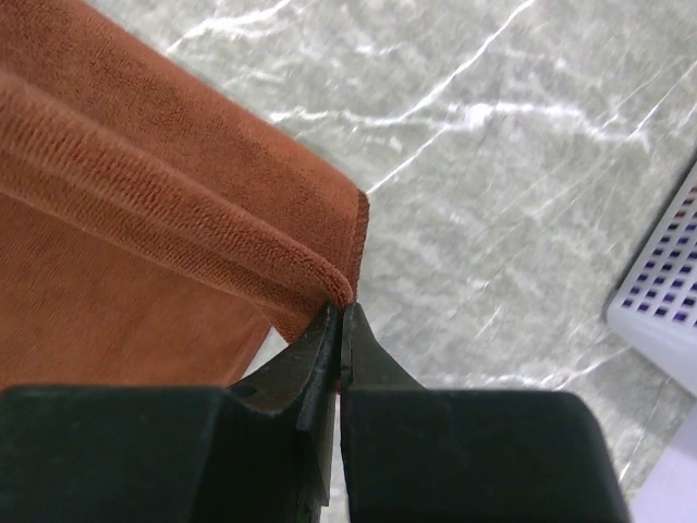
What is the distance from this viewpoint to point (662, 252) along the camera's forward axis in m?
0.296

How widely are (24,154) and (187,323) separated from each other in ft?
0.332

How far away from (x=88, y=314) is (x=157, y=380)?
0.045 meters

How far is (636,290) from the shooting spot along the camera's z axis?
29.9cm

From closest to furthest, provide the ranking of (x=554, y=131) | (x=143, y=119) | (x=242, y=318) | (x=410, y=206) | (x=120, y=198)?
1. (x=120, y=198)
2. (x=143, y=119)
3. (x=242, y=318)
4. (x=410, y=206)
5. (x=554, y=131)

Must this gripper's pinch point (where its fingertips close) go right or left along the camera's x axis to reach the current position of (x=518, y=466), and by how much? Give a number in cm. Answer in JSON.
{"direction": "right", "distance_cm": 1.7}

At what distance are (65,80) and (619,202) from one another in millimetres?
333

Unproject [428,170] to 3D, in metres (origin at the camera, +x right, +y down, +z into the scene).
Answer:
(0.041, -0.050, 0.244)

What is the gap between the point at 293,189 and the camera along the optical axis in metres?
0.190

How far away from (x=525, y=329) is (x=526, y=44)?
183mm

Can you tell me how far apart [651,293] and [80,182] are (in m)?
0.327

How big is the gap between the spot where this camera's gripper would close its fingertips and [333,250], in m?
0.046

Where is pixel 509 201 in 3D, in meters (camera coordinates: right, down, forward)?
(0.095, -0.037, 0.269)

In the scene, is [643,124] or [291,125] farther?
[643,124]

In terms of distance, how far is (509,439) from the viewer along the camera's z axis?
3.2cm

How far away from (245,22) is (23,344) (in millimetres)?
172

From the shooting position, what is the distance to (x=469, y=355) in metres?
0.286

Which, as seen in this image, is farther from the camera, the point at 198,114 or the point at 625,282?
the point at 625,282

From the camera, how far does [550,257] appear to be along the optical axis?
0.293m

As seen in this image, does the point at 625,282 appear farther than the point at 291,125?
Yes

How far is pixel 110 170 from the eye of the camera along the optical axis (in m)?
0.130

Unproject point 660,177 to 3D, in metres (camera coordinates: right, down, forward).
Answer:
(0.225, -0.061, 0.315)

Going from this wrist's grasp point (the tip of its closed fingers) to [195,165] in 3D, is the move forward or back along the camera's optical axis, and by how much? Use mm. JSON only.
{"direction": "forward", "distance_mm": 30}

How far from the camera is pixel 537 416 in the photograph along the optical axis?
32 millimetres

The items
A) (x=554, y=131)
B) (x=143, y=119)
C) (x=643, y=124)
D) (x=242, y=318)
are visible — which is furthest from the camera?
(x=643, y=124)

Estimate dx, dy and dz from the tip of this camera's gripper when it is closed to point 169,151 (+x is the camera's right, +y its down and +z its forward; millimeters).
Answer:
(-72, -63, 27)

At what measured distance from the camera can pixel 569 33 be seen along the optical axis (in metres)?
0.258
